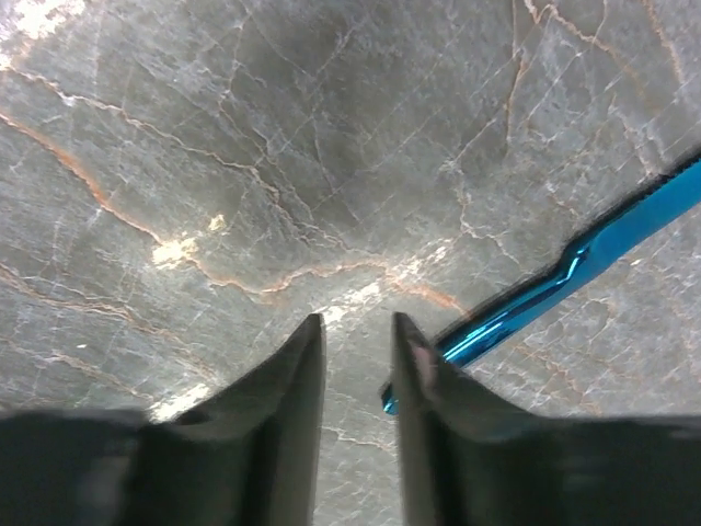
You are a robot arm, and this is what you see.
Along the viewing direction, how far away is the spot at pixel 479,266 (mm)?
178

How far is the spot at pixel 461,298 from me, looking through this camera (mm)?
185

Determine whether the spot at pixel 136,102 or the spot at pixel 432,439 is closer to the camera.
spot at pixel 432,439

